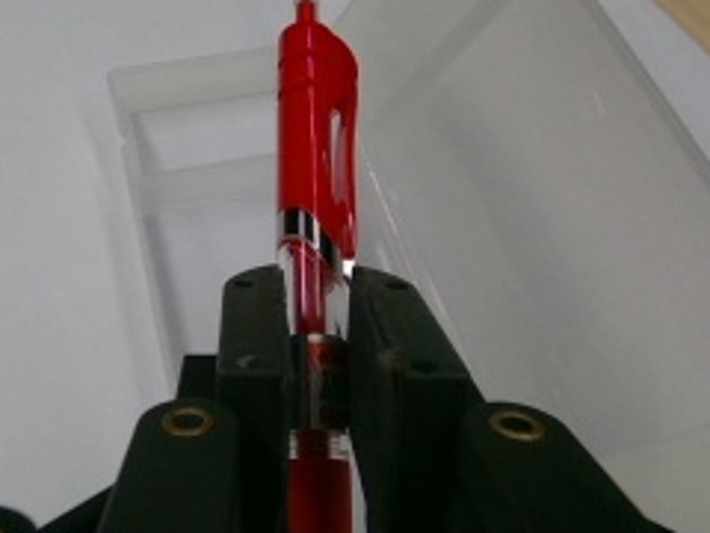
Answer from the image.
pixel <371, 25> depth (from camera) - 19.8 centimetres
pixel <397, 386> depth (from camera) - 7.3 centimetres
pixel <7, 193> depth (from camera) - 18.8 centimetres
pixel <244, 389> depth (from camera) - 7.1 centimetres
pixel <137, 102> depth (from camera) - 21.2 centimetres
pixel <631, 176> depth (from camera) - 15.2 centimetres
